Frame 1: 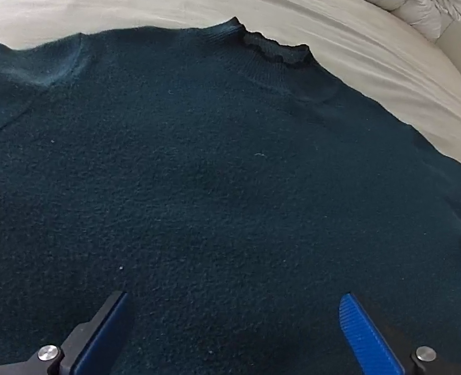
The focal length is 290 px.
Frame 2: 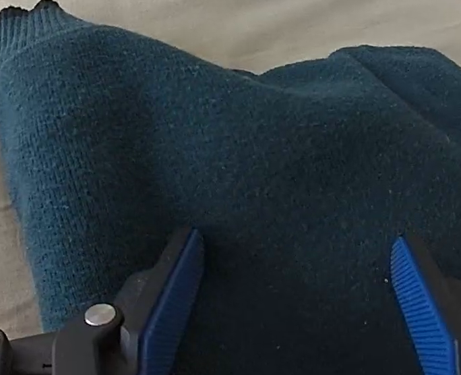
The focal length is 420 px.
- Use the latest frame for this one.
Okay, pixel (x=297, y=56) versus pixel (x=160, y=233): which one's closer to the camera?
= pixel (x=160, y=233)
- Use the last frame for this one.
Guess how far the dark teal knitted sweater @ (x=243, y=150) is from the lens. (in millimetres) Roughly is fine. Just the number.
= 130
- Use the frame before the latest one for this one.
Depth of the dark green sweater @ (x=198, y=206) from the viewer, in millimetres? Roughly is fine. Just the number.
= 173
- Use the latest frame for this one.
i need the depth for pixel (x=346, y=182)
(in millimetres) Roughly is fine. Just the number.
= 132
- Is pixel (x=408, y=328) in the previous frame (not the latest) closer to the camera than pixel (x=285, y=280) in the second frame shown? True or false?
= False.
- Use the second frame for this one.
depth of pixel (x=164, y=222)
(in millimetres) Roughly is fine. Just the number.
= 117
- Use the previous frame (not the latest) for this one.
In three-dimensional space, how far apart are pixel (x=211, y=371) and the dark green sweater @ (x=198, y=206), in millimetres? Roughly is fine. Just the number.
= 93
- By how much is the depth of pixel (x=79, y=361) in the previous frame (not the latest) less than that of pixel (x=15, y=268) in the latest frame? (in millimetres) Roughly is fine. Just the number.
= 70
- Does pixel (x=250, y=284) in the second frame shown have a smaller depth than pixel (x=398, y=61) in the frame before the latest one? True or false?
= True.
